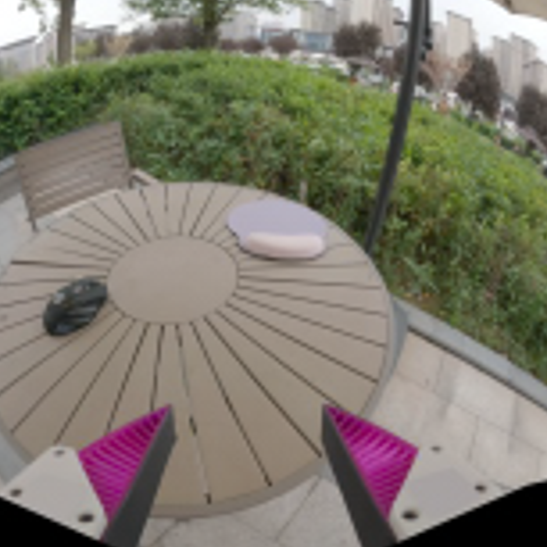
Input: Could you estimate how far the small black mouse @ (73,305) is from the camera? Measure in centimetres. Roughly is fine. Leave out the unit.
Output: 42
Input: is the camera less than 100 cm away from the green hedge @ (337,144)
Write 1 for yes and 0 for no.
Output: 0
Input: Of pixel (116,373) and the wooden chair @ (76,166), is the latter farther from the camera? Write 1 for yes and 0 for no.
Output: 1
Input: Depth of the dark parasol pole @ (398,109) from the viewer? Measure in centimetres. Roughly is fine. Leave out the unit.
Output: 83
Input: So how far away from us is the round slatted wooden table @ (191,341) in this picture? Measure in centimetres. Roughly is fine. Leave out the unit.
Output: 44
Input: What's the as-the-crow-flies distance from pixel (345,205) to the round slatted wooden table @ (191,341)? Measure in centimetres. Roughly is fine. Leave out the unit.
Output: 153
